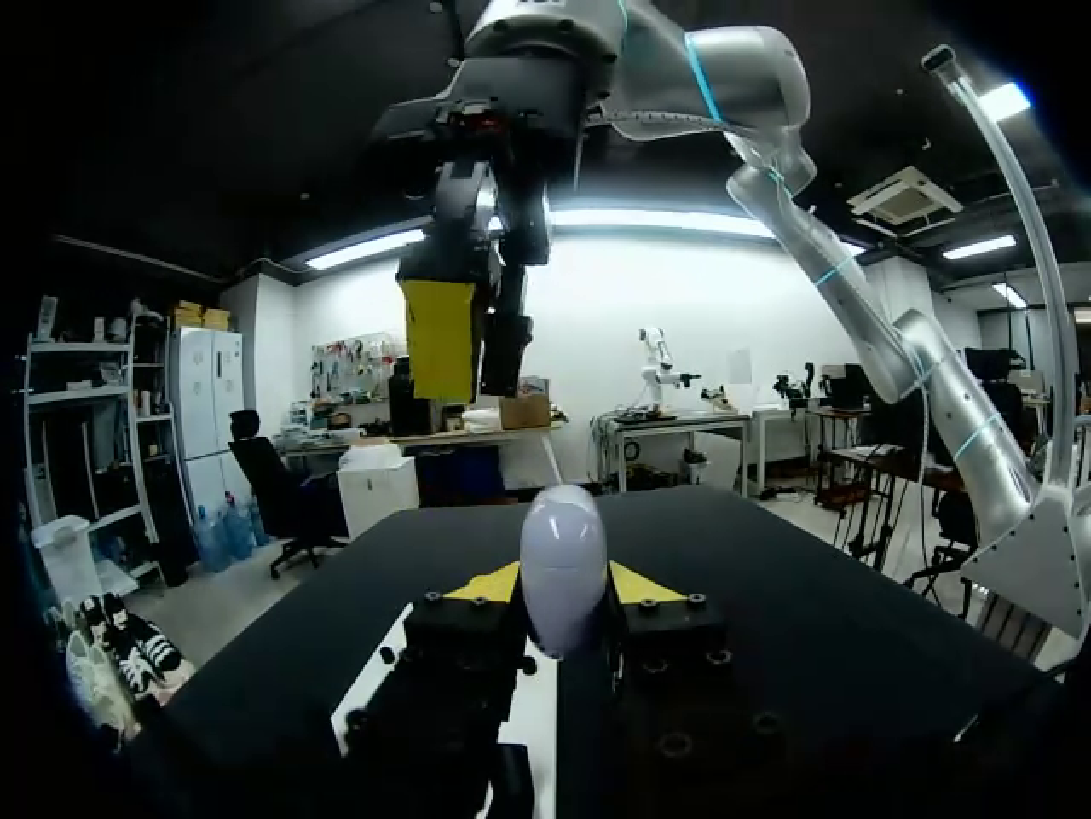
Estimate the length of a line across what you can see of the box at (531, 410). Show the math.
Real size ≈ 34.9 cm
Opposite edges: (500, 414), (549, 409)
Size in pixels = √((549 - 500)² + (414 - 409)²) = 49 px
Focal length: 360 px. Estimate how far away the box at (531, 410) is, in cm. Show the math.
Depth = focal length · real size / size in pixels = 360 · 34.9 / 49 = 256.4 cm
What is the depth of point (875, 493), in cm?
224.6
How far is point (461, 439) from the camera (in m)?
2.491
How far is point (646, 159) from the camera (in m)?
2.521
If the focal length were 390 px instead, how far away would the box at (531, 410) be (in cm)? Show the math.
Depth = focal length · real size / size in pixels = 390 · 34.9 / 49 = 277.8 cm
